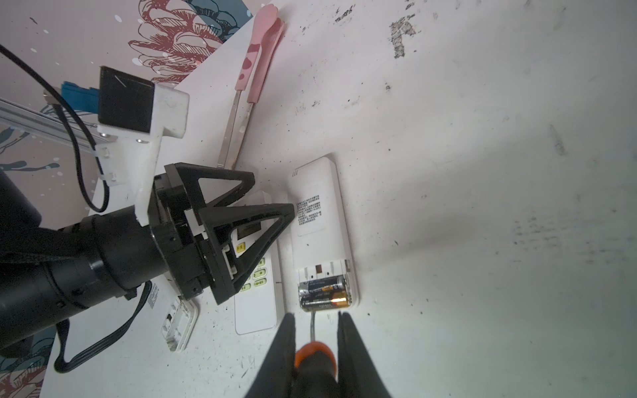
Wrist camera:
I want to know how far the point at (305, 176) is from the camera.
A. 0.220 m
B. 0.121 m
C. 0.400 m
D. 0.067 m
A

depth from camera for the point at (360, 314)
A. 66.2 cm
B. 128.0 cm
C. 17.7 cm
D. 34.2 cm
C

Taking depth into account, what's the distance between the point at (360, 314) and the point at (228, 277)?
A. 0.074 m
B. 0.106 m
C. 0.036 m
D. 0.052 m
B

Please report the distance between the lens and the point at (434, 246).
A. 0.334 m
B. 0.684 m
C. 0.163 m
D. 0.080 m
C

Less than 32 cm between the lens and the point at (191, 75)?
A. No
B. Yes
A

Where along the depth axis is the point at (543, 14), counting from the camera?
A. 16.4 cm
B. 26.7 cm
A

